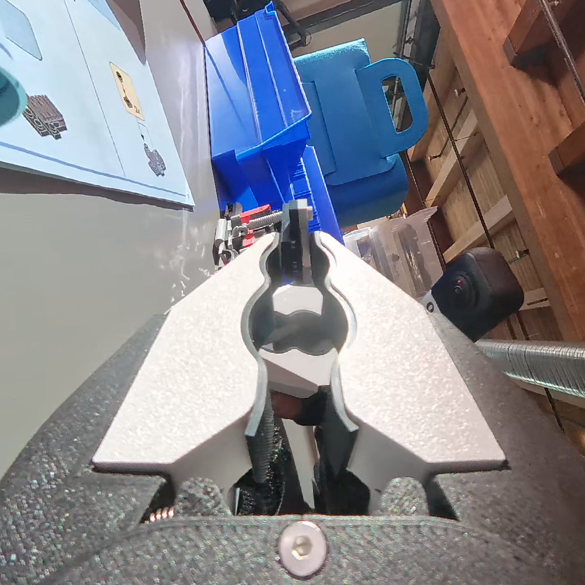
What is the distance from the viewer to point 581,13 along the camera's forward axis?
3.169 m

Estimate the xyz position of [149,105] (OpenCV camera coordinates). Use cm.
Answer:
(-9.0, -11.8, 24.9)

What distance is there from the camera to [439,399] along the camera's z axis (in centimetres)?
7.4

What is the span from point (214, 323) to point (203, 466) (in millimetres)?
34

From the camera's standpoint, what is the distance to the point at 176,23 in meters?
0.397

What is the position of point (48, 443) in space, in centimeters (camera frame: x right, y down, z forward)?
(-4.1, 2.5, 6.9)

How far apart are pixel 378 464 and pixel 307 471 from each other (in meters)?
0.330

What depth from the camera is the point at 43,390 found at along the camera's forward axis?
109mm

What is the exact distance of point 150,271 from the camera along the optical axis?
0.191 metres

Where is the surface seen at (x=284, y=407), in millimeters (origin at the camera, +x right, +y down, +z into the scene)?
(-5, 70, 249)

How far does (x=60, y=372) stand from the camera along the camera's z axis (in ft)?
0.385

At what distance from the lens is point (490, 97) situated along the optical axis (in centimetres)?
388.3

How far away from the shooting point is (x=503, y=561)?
0.050m

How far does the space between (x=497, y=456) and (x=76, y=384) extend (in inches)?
4.45

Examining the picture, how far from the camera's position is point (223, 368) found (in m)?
0.082
